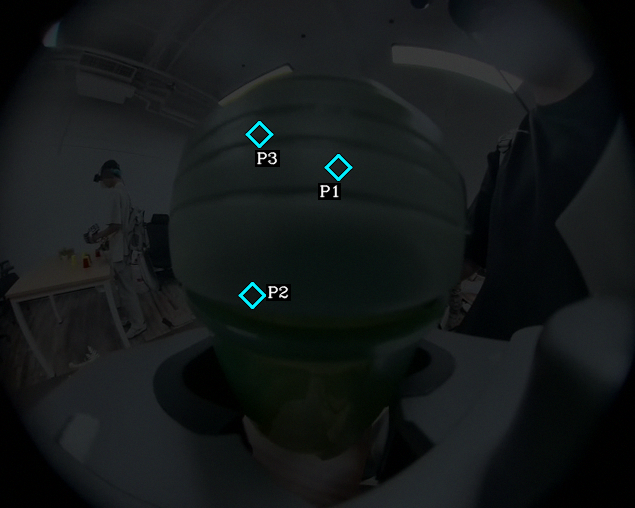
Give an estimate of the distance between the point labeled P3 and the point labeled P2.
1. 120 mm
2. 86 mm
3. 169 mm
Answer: 1.
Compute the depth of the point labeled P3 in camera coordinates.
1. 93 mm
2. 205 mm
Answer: 1.
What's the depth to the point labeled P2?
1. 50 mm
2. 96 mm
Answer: 2.
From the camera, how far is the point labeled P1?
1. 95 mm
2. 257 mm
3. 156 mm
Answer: 1.
